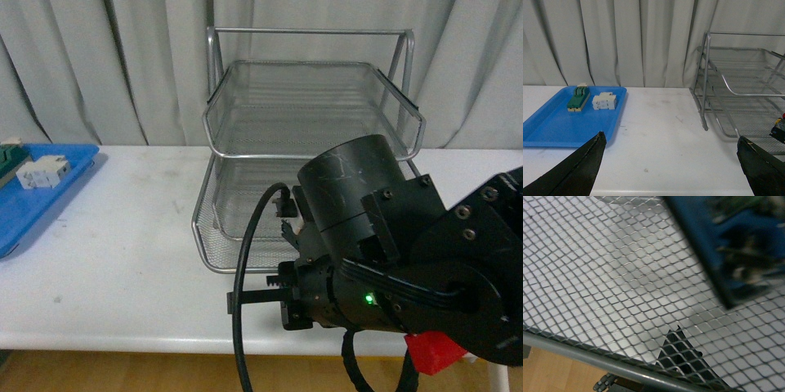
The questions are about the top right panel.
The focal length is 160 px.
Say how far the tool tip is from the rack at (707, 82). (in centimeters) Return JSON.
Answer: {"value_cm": 44.7}
